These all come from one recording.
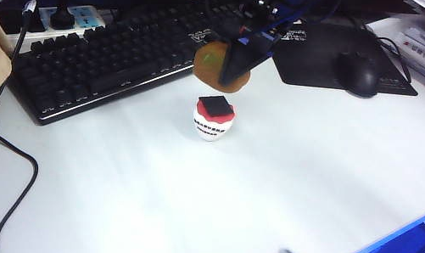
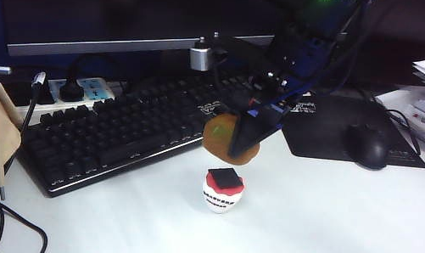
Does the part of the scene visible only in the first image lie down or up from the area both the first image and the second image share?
Down.
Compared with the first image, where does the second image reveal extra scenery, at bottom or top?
Top.
